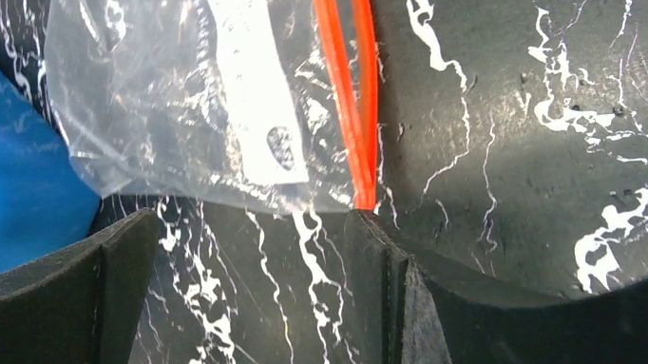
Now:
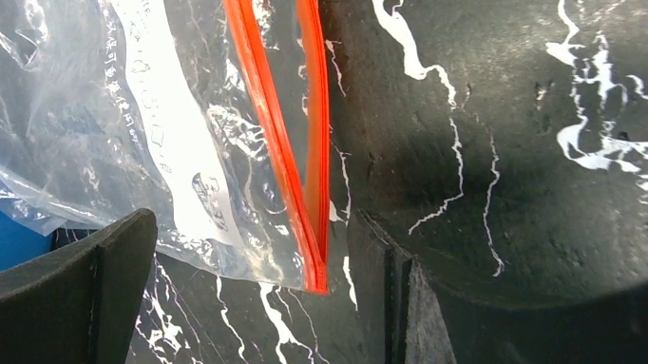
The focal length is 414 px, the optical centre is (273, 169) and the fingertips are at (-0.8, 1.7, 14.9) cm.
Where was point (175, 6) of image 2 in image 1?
[275, 4]
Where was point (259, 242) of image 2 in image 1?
[320, 176]
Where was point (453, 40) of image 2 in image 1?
[466, 44]
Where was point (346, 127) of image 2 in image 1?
[384, 104]
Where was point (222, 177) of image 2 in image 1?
[296, 127]
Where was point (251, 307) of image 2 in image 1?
[289, 254]
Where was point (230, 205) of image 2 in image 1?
[301, 148]
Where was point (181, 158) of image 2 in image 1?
[260, 116]
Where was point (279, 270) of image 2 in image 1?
[334, 198]
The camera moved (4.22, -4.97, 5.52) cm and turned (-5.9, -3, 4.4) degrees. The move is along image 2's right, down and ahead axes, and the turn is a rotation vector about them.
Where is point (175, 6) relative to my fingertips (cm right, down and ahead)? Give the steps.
Match in image 1: (275, 4)
Lens distortion: small
Corrected for the turn = (275, 4) rotated by (5.9, 3, -4.4) degrees = (282, -48)
Parallax in x = 282 - 175 = 107 px
Pixels from centre = 282 - 273 = 9 px
Depth = (focal length * move right - pixels from centre * move ahead) / parallax = (414 * 4.22 - 9 * 5.52) / 107 = (1747.08 - 49.68) / 107 = 1697.4 / 107 = 15.9 cm
Right of the camera = (x - centre x) * depth / focal length = (175 - 273) * 15.9 / 414 = -3.8 cm
Down from the camera = (y - centre y) * depth / focal length = (6 - 169) * 15.9 / 414 = -6.3 cm
From the fingertips = (right, down, depth) - fingertips = (-3.8, -6.3, 15.9) - (-0.8, 1.7, 14.9) = (-3.0, -8.0, 1.0) cm
Between the fingers? no
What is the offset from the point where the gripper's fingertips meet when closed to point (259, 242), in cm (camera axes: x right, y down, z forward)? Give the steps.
Match in image 1: (320, 176)
Lens distortion: small
Corrected for the turn = (320, 176) rotated by (5.9, 3, -4.4) degrees = (341, 129)
Parallax in y = 129 - 242 = -113 px
Pixels from centre = 129 - 169 = -40 px
Depth = (focal length * move down - pixels from centre * move ahead) / parallax = (414 * (-4.97) - (-40) * 5.52) / (-113) = (-2057.58 - (-220.8)) / (-113) = -1836.78 / (-113) = 16.3 cm
Right of the camera = (x - centre x) * depth / focal length = (259 - 273) * 16.3 / 414 = -0.6 cm
Down from the camera = (y - centre y) * depth / focal length = (242 - 169) * 16.3 / 414 = 2.9 cm
From the fingertips = (right, down, depth) - fingertips = (-0.6, 2.9, 16.3) - (-0.8, 1.7, 14.9) = (0.2, 1.2, 1.4) cm
Between the fingers? maybe
